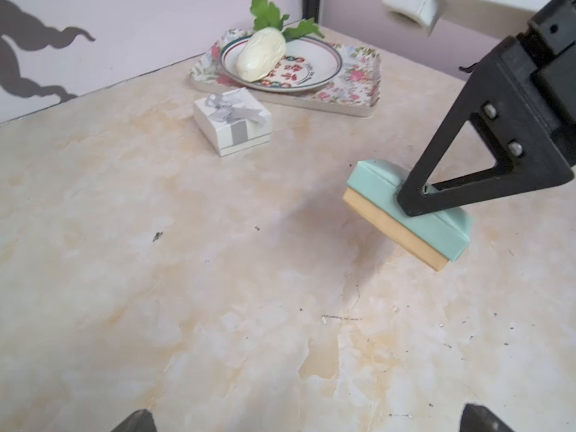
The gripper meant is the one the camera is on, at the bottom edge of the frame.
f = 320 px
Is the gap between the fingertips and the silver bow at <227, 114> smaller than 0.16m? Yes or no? no
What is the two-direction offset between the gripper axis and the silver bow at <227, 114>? left: 0.093m; up: 0.048m
